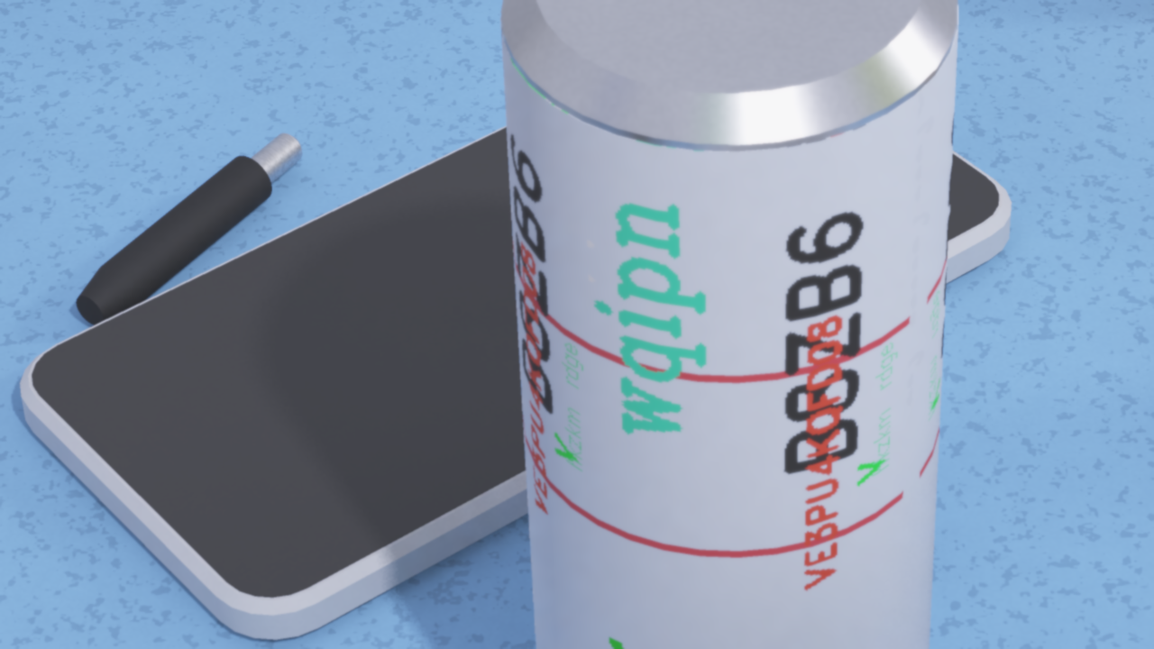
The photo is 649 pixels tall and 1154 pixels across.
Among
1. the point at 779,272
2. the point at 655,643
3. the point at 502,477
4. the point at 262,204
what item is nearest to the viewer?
the point at 779,272

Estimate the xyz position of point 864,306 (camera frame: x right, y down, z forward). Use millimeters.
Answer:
(33, -2, 409)

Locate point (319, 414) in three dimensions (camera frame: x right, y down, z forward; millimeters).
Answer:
(-39, 14, 539)

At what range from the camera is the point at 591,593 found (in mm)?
444

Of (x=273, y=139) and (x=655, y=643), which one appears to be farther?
(x=273, y=139)

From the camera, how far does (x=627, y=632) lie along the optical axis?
443 millimetres

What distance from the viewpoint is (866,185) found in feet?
1.304

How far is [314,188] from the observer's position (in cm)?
59.5

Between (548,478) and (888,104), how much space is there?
7.5cm

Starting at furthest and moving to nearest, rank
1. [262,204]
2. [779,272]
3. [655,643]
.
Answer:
[262,204], [655,643], [779,272]

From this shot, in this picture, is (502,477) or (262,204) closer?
(502,477)

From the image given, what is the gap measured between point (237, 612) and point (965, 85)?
175mm

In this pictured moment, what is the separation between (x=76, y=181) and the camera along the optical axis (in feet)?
1.965

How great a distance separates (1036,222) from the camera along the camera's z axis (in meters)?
0.582

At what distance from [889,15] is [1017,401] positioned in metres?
0.161

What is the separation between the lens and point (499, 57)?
2.042 feet

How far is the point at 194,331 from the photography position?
1.822 ft

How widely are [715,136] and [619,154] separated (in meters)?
0.012

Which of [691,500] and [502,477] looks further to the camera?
[502,477]

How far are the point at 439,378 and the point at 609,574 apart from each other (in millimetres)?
112

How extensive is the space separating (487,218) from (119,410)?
0.072 meters

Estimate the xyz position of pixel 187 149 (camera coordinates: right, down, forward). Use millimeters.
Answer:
(-67, -30, 605)

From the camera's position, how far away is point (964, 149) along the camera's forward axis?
59.8cm
